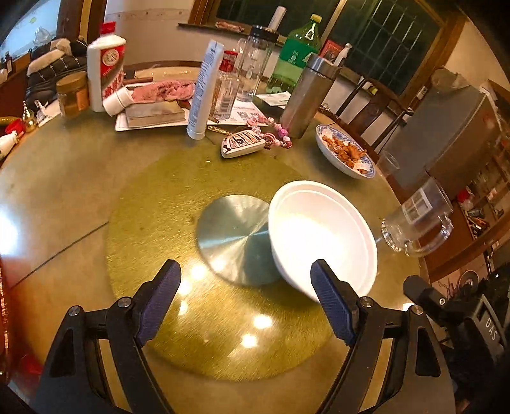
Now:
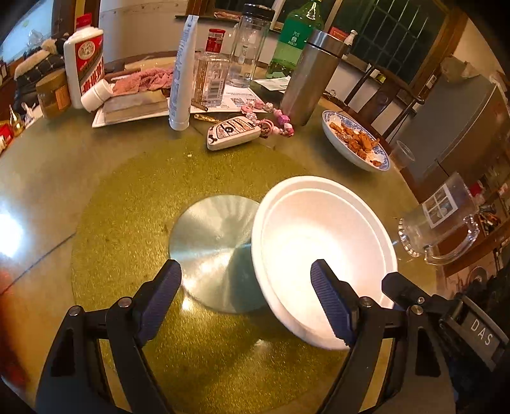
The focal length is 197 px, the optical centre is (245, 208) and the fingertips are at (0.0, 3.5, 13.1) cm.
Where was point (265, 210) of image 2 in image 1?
[275, 207]
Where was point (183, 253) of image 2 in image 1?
[208, 239]
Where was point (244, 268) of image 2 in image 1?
[257, 252]
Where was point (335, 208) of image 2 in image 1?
[329, 208]
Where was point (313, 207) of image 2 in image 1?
[311, 206]
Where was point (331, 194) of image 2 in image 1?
[325, 196]
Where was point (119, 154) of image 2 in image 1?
[141, 157]
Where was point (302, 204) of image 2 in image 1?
[302, 202]
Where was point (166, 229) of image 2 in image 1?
[193, 220]
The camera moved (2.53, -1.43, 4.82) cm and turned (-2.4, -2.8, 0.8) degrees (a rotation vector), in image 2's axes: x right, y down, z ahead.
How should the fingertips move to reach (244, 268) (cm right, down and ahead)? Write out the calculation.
Same point in image 1: (257, 252)
Lens distortion: small
With the camera's turn undone = (257, 252) rotated by (2.4, 2.8, -0.8) degrees = (267, 243)
Parallax in y = 243 − 268 = -25 px
Pixels from centre = 243 − 208 = 35 px
Depth = (focal length × move down − pixels from centre × move ahead) ÷ parallax = (197 × (-1.43) − 35 × 4.82) ÷ (-25) = (-281.71 − 168.7) ÷ (-25) = -450.41 ÷ (-25) = 18.0 cm
Right of the camera = (x − centre x) × depth ÷ focal length = (244 − 245) × 18.0 ÷ 197 = -0.1 cm
Down from the camera = (y − centre y) × depth ÷ focal length = (268 − 208) × 18.0 ÷ 197 = 5.5 cm
From the fingertips = (right, down, depth) − fingertips = (-0.1, 5.5, 18.0) − (0.0, 3.5, 13.1) = (-0.1, 2.0, 4.9) cm
Between the fingers? no
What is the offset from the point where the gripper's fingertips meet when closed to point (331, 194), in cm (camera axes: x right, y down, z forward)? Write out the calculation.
Same point in image 1: (325, 196)
Lens distortion: small
With the camera's turn undone = (325, 196) rotated by (2.4, 2.8, -0.8) degrees = (337, 186)
Parallax in y = 186 − 194 = -8 px, too small to triangulate
Depth by eye ≈ 18.3 cm
Right of the camera ≈ 8.5 cm
Down from the camera ≈ -1.4 cm
From the fingertips = (right, down, depth) − fingertips = (8.5, -1.4, 18.3) − (0.0, 3.5, 13.1) = (8.5, -4.9, 5.2) cm
Between the fingers? no
